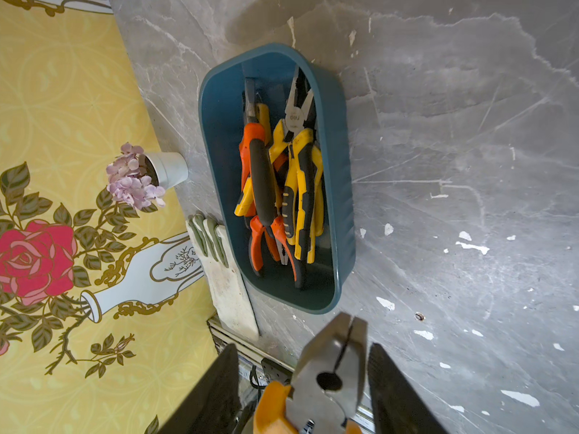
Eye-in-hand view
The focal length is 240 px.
Input: From the camera's point of view, which is nearer: the surface at (364, 134) or the surface at (35, 350)?
Output: The surface at (364, 134)
Input: From the camera's point of view, which is nearer: the surface at (425, 168) or the surface at (189, 255)?
Output: The surface at (425, 168)
Input: From the camera's point of view, which is nearer: the surface at (343, 63) or the surface at (460, 399)?
Output: The surface at (343, 63)
Input: From the camera, how far is the surface at (62, 270) in cm?
Output: 44.4 cm
